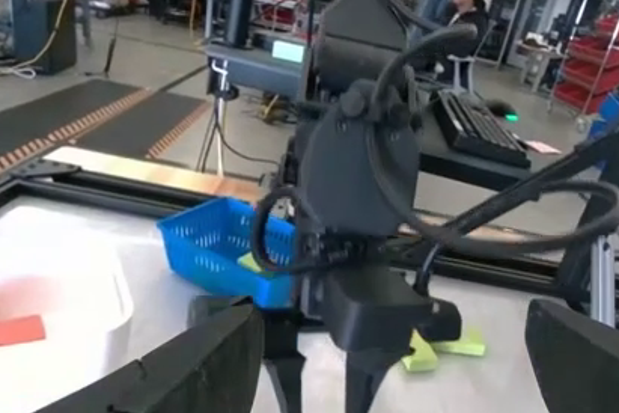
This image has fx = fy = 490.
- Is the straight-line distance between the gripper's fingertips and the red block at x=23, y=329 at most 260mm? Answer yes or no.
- no
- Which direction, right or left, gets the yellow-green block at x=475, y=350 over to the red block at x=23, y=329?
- left
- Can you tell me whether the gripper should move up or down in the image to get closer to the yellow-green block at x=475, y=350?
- down
